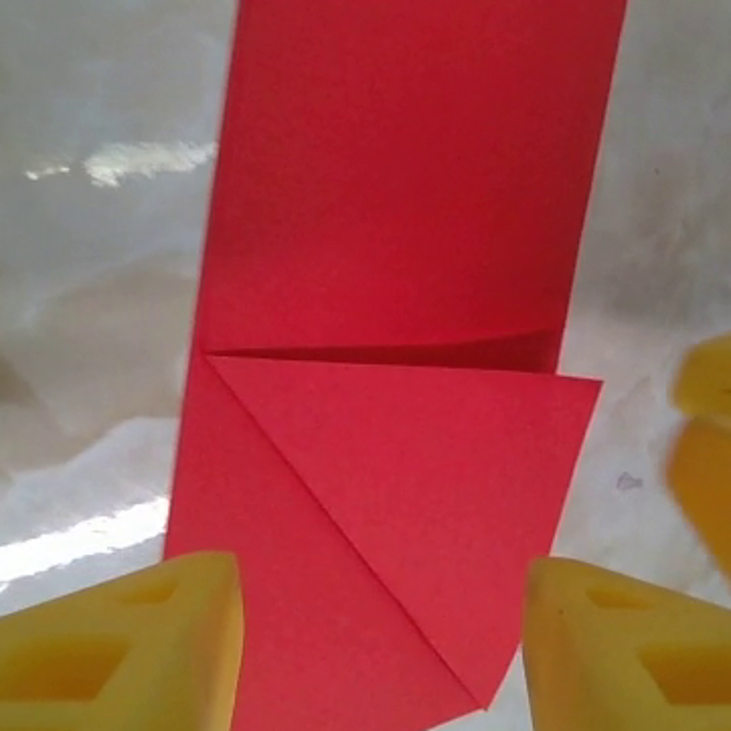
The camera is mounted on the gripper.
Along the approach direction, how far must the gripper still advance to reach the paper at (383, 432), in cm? 6.3 centimeters.
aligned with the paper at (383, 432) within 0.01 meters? No.
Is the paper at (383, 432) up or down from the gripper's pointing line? Down.
